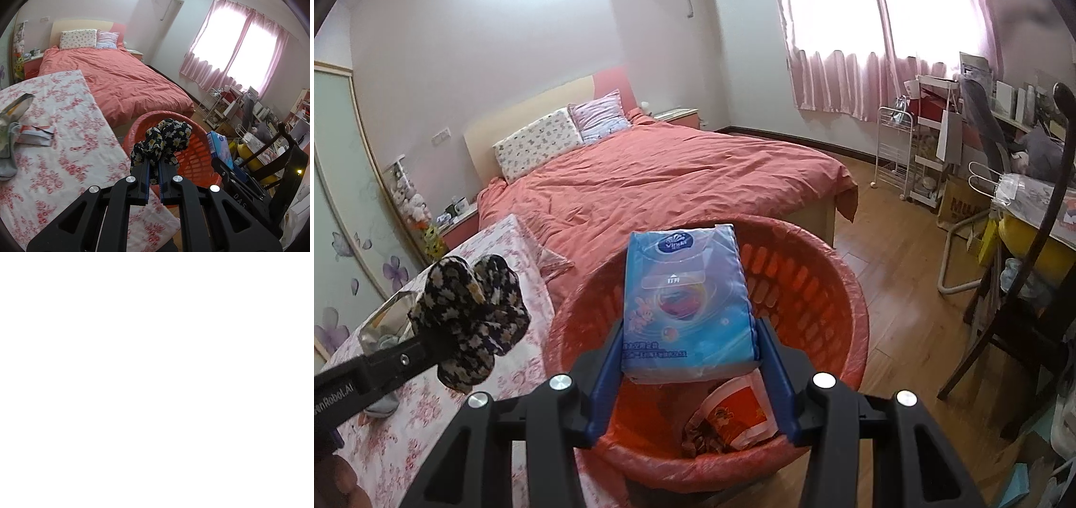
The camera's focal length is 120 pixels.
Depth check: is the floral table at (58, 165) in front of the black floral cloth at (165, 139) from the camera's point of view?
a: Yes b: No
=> b
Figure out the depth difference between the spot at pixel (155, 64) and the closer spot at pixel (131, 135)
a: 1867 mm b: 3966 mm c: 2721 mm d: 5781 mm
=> c
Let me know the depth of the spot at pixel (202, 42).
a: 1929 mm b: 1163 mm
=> a
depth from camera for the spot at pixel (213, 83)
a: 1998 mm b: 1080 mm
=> a
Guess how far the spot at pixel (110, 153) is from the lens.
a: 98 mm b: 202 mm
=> b
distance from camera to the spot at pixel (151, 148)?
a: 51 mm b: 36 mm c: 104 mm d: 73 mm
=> c
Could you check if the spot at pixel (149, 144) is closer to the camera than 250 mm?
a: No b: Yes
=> b
